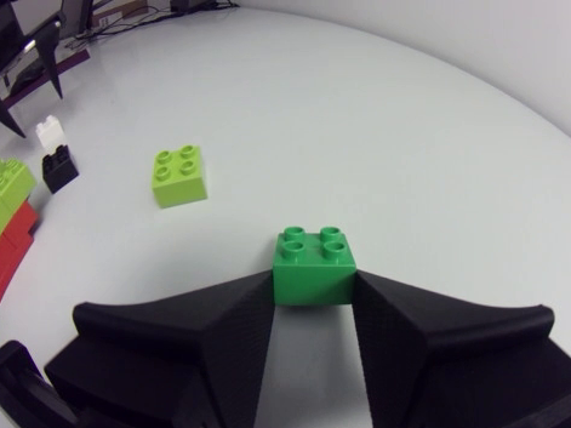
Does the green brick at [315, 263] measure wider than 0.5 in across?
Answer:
yes
